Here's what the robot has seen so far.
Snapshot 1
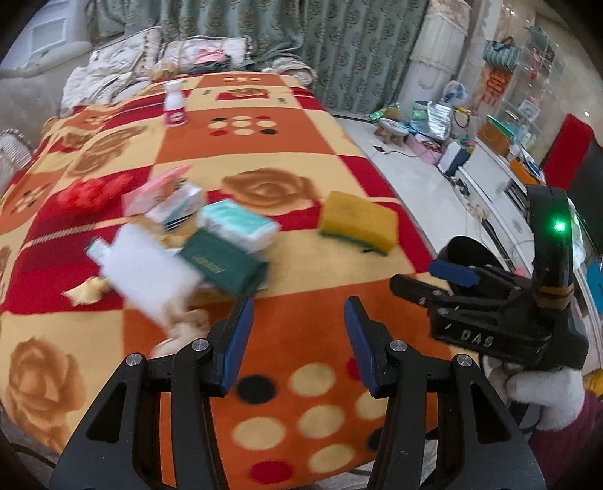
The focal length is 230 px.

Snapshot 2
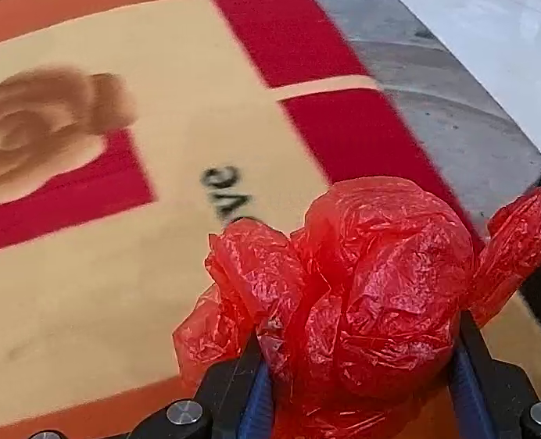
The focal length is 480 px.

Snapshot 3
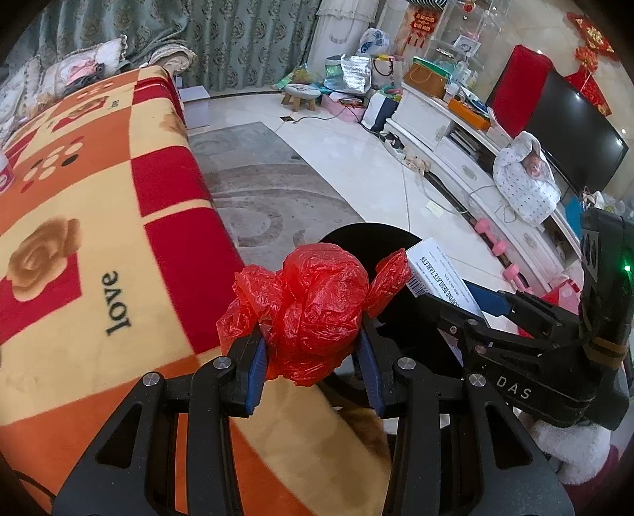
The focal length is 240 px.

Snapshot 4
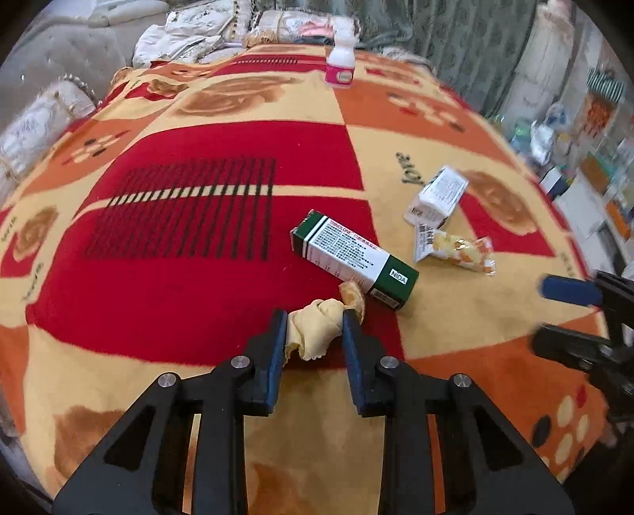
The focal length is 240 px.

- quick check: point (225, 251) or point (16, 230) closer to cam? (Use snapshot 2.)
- point (225, 251)
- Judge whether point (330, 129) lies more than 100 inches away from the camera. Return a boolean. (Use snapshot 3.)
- false
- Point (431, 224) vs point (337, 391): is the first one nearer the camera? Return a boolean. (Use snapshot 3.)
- false
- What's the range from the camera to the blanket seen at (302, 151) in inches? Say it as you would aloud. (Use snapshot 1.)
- sixteen inches
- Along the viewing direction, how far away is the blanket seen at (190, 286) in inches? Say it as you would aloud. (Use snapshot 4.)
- five inches
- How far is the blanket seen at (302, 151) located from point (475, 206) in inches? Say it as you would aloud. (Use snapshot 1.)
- sixty-two inches
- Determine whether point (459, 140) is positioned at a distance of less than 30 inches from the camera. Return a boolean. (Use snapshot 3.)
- false
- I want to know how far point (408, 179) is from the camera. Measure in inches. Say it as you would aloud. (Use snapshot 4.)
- eight inches
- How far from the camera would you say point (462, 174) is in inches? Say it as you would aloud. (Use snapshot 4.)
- nine inches
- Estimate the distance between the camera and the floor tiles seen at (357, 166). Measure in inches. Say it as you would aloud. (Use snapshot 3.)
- forty-eight inches
